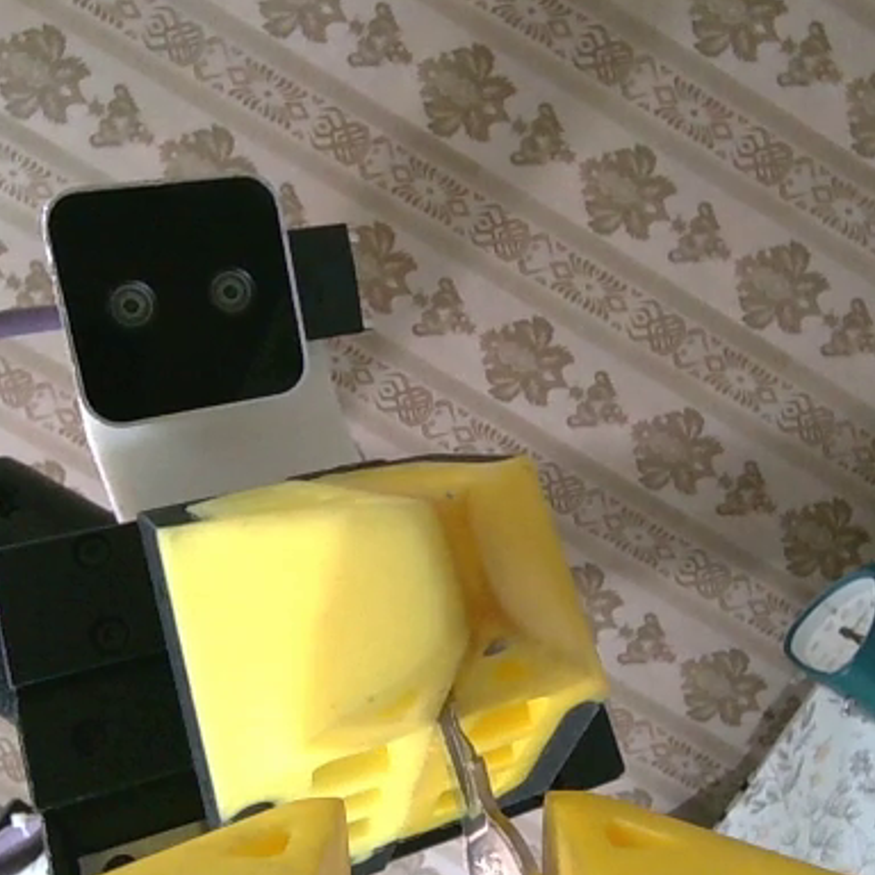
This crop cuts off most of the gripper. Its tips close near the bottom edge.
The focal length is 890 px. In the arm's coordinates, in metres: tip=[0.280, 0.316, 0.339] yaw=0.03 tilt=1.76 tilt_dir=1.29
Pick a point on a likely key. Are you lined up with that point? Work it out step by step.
Likely key: pixel (463, 775)
Going straight down, the gripper lands at: (446, 837)
Gap right in the image ≈ 0.007 m
Gap up in the image ≈ -0.001 m
Image right, in the arm's axes = (cos(yaw), sin(yaw)) = (cos(0.03), sin(0.03)) = (1.000, 0.030)
Image up, in the arm's axes = (-sin(yaw), cos(yaw)) = (-0.030, 1.000)
Move = gap right · image right + gap up · image up = 0.007 · (1.000, 0.030) + (-0.001) · (-0.030, 1.000) = (0.007, -0.001) m
Goal = tip + move = (0.280, 0.316) + (0.007, -0.001) = (0.287, 0.315) m
Length of the move = √(0.007² + (-0.001)²) = 0.007 m
Lined up (within 0.02 m)? 0.007 < 0.02, so yes
